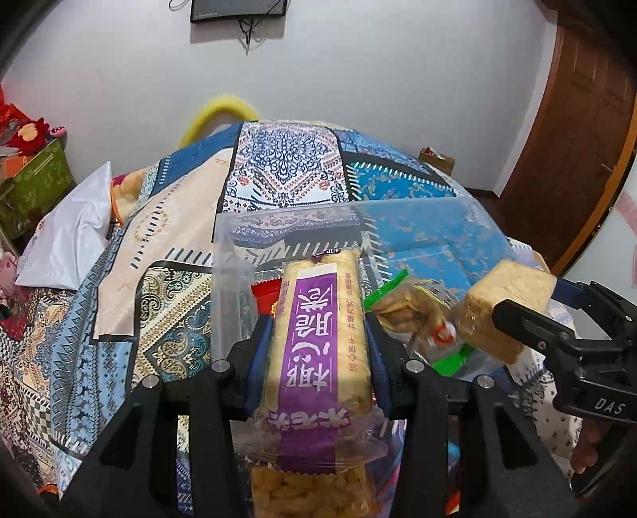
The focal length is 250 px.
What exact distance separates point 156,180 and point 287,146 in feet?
0.97

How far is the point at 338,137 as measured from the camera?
0.39 metres

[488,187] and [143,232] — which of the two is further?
[488,187]

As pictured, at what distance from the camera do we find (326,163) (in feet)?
1.10

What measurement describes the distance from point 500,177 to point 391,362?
2.32 meters

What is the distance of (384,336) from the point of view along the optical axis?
9.5 centimetres

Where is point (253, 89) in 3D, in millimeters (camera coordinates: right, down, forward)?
(-300, -766, 898)

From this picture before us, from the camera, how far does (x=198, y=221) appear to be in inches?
9.73

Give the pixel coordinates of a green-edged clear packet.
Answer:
(414, 315)

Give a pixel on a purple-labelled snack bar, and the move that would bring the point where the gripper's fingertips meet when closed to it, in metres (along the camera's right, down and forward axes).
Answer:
(318, 338), offset (0.000, -0.002, -0.035)

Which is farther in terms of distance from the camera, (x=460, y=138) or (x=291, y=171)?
(x=460, y=138)

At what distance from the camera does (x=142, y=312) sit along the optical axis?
0.603 feet

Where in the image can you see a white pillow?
[67,234]

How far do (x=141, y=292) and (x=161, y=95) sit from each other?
112.0 cm

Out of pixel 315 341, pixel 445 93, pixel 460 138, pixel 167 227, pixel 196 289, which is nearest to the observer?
pixel 315 341

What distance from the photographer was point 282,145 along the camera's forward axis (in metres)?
0.34

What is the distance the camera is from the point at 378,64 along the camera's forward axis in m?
0.90

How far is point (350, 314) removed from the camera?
106mm

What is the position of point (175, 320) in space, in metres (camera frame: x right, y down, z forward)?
(-0.135, 0.060, 0.197)

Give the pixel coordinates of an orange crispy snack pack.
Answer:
[311, 495]

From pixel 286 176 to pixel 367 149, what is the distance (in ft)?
0.55
